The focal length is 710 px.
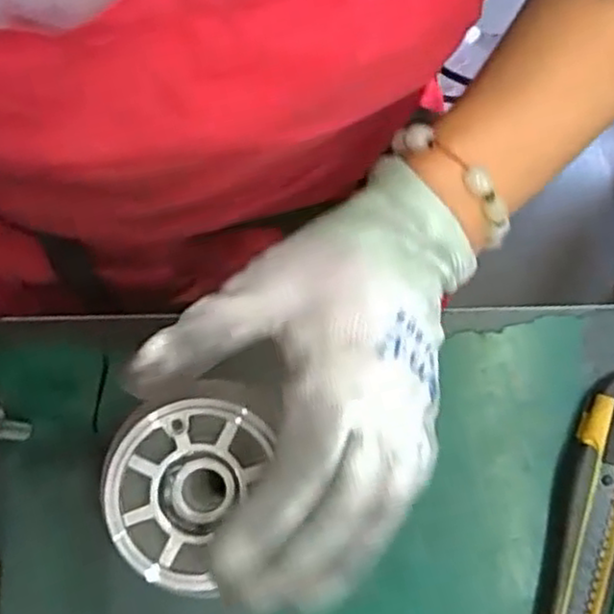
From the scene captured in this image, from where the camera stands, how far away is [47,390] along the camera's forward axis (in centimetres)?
37.7

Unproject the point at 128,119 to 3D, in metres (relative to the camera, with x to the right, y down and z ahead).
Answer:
(-0.056, -0.060, 0.231)

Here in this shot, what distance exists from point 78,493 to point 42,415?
44 mm

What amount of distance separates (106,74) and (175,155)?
1.70 inches

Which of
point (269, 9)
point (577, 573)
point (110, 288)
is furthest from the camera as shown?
point (110, 288)

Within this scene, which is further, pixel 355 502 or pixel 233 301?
pixel 233 301

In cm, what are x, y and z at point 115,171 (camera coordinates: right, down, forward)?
(-6.8, -4.9, 26.2)

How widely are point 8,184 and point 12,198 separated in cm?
1.3

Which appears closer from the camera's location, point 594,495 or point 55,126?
point 55,126

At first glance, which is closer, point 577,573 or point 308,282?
point 308,282

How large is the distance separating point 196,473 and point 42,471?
0.111m

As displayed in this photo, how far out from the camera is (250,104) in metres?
0.223

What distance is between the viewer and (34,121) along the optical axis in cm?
22.9

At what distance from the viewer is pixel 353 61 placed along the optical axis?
212mm

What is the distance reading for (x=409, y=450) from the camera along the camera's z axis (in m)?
0.251

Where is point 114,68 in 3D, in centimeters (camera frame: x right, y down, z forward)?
(-5.5, -6.9, 21.1)

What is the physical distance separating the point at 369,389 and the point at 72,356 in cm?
20.4

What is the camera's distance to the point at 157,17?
0.637 ft

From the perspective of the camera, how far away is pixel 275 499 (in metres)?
0.225

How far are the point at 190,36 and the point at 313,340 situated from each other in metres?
0.102

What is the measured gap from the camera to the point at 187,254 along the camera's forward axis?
1.288 feet

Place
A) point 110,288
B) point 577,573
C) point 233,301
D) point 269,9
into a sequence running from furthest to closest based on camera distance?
1. point 110,288
2. point 577,573
3. point 233,301
4. point 269,9

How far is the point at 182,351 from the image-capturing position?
259 millimetres
